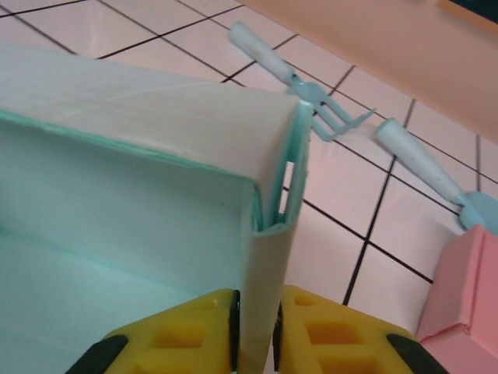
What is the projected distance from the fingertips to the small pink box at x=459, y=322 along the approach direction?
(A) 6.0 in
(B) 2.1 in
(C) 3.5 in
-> (B)
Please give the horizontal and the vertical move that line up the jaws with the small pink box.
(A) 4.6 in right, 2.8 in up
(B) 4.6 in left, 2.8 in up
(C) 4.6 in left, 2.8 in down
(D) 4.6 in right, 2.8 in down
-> (D)
